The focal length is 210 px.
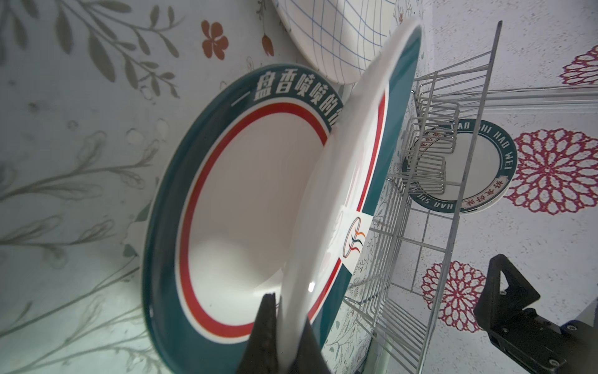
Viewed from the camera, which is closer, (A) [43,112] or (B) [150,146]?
(A) [43,112]

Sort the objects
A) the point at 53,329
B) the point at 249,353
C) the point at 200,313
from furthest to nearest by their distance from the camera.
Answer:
the point at 200,313 > the point at 53,329 > the point at 249,353

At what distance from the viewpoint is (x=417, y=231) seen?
26.50 inches

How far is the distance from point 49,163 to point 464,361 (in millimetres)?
871

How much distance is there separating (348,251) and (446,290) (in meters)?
0.63

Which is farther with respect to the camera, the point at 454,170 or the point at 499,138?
the point at 454,170

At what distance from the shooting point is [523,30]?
0.42 meters

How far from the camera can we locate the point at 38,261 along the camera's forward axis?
0.237 ft

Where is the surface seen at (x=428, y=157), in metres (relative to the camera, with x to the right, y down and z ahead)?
(0.312, -0.056, 0.452)

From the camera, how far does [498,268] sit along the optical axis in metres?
0.23

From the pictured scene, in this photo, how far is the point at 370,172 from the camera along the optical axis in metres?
0.17

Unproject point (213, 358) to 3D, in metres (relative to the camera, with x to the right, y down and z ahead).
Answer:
(-0.038, 0.088, 0.113)

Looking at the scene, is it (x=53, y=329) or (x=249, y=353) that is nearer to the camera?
(x=249, y=353)

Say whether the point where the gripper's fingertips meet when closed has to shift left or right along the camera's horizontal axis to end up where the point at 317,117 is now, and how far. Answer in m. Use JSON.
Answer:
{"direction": "right", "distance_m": 0.025}

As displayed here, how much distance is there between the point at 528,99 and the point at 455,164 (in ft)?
1.21

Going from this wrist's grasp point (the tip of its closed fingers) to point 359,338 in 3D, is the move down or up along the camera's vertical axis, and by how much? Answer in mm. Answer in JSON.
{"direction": "down", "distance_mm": 265}

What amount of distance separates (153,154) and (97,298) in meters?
0.06

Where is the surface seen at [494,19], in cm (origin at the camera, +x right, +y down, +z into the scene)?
(42.3, -31.2, 42.0)

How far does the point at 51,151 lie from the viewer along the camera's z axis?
0.230 feet

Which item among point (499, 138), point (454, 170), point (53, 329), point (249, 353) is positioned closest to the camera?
point (249, 353)

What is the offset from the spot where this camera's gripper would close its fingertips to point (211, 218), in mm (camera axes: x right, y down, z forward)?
(-39, -34, 16)

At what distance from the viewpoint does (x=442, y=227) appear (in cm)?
63.5

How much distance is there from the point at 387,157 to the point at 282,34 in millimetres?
120

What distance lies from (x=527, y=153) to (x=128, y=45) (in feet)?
2.77

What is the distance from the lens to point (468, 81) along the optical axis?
58.9 cm

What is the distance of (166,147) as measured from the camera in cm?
9.7

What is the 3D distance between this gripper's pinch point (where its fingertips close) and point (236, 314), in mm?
55
